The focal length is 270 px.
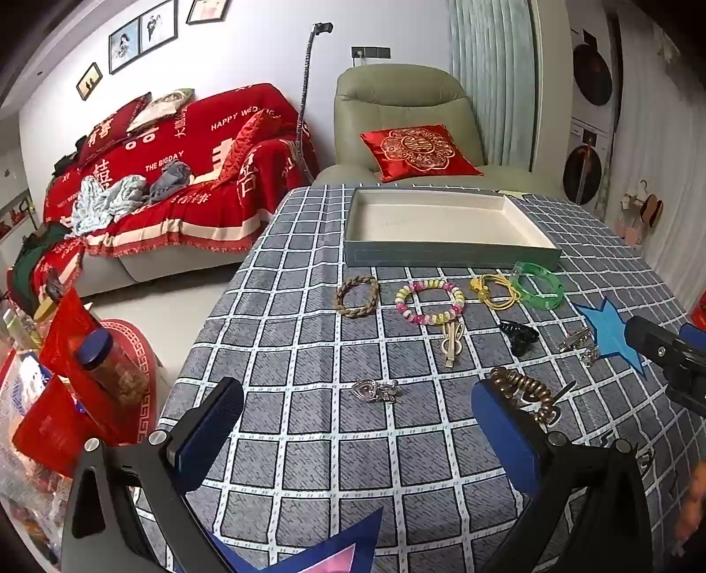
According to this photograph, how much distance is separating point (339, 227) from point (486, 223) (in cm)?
24.6

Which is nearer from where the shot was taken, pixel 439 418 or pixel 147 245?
pixel 439 418

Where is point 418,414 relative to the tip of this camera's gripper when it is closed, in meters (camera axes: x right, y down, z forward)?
(0.045, 0.047, 0.050)

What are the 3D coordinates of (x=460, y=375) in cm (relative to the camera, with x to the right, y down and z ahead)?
(8.4, 5.9, 20.2)

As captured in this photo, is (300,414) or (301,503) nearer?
(301,503)

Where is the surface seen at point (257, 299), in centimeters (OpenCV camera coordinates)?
(-11.0, -0.2, 29.0)

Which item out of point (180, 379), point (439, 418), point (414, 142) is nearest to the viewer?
point (439, 418)

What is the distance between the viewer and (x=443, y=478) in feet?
0.466

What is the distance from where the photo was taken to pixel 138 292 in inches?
49.39

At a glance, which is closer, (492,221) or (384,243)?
(384,243)

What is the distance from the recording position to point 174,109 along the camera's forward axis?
1.043m

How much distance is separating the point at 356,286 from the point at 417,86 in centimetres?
137.1

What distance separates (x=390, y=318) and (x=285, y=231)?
237 millimetres

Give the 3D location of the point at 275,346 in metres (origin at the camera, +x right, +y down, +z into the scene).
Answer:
(-0.074, 0.041, 0.241)

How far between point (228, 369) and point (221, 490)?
0.360 feet

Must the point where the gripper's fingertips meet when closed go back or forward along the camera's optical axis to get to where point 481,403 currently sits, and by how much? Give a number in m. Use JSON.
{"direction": "back", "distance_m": 0.036}

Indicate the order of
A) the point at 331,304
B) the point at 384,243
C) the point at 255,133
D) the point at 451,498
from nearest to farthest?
the point at 451,498 < the point at 331,304 < the point at 384,243 < the point at 255,133

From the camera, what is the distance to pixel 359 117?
3.656 ft

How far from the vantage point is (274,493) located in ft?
0.460

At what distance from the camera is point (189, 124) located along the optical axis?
3.771ft

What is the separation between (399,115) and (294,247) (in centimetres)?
117.1

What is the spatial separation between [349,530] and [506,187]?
1071mm

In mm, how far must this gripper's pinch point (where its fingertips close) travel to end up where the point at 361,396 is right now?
72

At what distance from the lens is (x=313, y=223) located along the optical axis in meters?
0.423

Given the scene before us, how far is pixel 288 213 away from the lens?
0.456 metres

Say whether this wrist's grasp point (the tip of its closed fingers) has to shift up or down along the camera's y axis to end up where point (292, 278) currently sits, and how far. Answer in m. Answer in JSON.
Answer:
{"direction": "up", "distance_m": 0.062}

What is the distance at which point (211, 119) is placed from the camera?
45.96 inches
